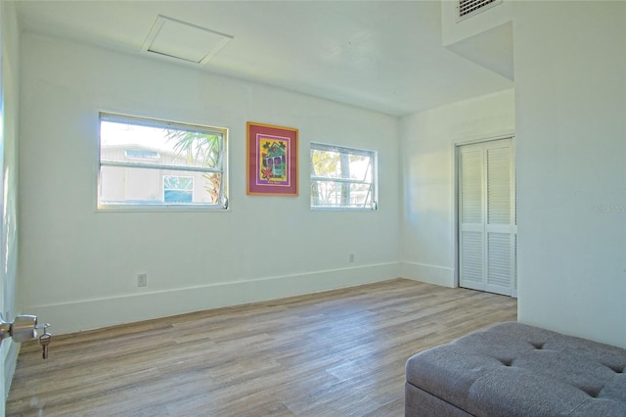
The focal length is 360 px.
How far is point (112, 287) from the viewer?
330 cm

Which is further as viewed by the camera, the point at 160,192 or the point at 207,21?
the point at 160,192

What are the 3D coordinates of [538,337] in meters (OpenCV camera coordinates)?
(1.03, 0.59, 1.67)

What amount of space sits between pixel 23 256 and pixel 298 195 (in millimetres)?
2730

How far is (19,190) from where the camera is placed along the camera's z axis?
2.89m

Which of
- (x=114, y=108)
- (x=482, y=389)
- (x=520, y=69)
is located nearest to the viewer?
(x=482, y=389)

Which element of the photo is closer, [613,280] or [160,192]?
[613,280]

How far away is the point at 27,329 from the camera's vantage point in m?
0.79

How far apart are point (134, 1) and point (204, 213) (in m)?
1.97

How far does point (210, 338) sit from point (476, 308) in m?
2.74

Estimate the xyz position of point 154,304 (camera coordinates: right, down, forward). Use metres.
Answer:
(-1.52, 0.92, 3.47)

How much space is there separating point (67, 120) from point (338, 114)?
3085mm

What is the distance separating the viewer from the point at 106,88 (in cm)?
328

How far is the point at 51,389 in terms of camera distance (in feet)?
7.02

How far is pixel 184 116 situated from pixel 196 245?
131 centimetres

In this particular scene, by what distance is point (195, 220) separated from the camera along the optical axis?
374 centimetres

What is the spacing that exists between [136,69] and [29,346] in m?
2.50

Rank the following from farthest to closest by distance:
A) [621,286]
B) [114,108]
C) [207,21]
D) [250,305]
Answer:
[250,305]
[114,108]
[207,21]
[621,286]

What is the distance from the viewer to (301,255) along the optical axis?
4508 mm

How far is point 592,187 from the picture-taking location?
1707 millimetres

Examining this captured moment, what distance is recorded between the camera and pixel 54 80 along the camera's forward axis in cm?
306

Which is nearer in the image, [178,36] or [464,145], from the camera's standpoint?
[178,36]

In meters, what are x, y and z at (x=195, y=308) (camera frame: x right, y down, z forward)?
(-1.20, 1.02, 3.69)
